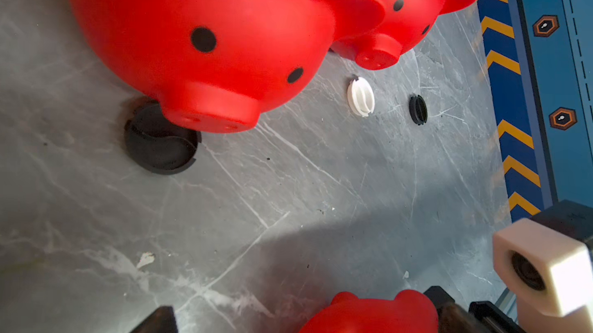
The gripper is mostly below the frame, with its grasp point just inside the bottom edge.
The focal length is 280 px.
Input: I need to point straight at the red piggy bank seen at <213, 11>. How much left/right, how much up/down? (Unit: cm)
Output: Left 3 cm, up 9 cm
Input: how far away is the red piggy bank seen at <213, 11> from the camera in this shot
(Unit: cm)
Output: 8 cm
